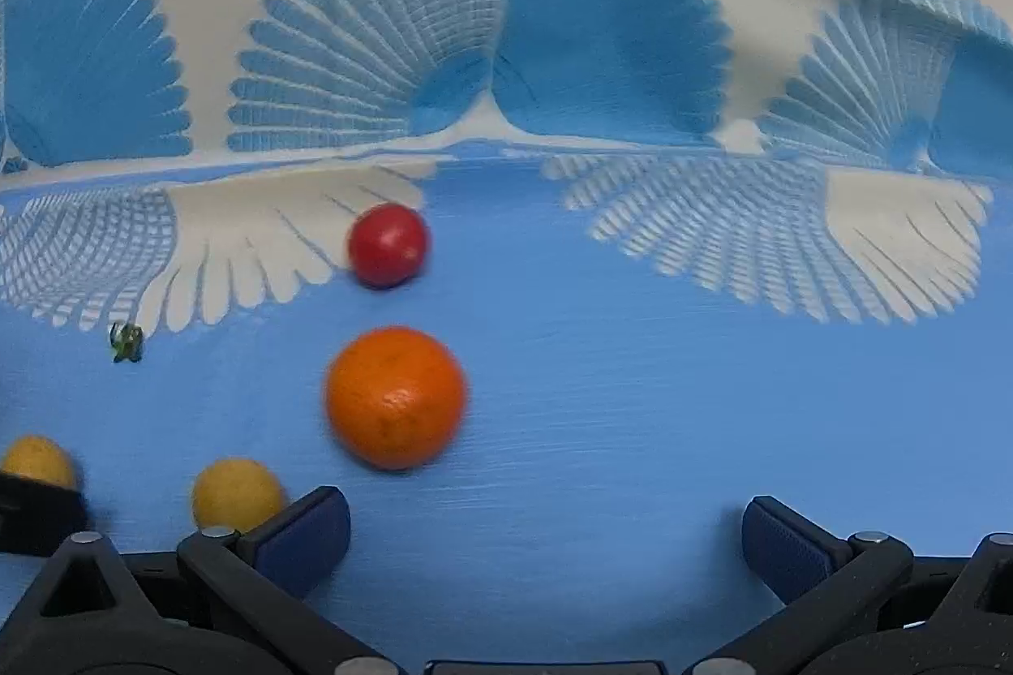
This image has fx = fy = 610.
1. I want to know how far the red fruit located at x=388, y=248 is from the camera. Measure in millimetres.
Around 206 millimetres.
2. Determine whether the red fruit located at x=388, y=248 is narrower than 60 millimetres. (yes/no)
yes
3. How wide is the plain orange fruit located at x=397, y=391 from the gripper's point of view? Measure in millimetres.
Just about 36 millimetres.
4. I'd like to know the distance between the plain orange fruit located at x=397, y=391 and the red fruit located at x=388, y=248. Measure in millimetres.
Best guess: 79 millimetres.
